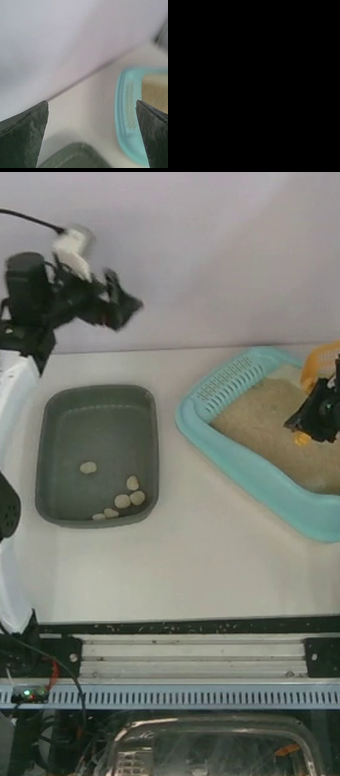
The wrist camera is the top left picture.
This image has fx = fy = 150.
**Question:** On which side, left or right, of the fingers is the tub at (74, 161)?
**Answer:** Left.

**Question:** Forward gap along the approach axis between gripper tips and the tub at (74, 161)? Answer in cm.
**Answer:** 2.2 centimeters.

